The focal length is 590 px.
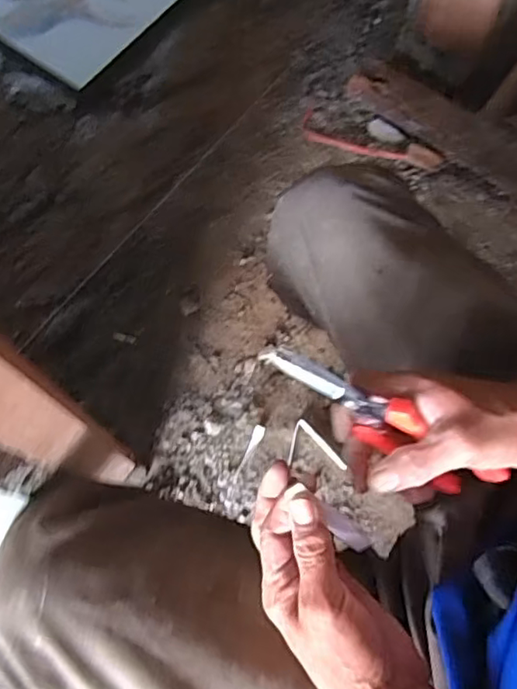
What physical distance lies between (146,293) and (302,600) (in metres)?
0.605

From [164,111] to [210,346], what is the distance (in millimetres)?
426

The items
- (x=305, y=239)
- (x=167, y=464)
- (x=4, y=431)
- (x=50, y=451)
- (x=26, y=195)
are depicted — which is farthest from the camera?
(x=26, y=195)

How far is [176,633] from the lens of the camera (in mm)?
424

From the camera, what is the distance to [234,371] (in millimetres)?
887

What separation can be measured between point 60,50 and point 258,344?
0.606m

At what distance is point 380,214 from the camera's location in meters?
0.569

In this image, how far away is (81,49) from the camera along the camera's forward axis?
0.969 meters

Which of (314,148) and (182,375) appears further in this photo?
(314,148)

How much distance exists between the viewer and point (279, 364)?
1.366 ft

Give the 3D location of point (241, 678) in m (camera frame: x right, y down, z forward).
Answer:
(-0.014, 0.224, 0.423)

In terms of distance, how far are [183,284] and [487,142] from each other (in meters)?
0.522

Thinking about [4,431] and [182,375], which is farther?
[182,375]

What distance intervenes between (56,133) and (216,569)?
0.764 meters

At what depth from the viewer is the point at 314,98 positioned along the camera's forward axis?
40.01 inches

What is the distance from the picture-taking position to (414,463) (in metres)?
0.403

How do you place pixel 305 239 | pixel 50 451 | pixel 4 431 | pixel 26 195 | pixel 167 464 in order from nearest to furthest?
1. pixel 4 431
2. pixel 50 451
3. pixel 305 239
4. pixel 167 464
5. pixel 26 195

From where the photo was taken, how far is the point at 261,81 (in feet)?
3.330

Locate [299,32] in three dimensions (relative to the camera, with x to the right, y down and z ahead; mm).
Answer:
(73, -575, 1048)

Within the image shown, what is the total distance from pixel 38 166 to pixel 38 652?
74.7 cm

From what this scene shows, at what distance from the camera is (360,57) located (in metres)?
1.025

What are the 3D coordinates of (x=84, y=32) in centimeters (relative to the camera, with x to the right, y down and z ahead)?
(-30.7, -55.0, 97.5)

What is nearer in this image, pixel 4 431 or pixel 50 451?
pixel 4 431
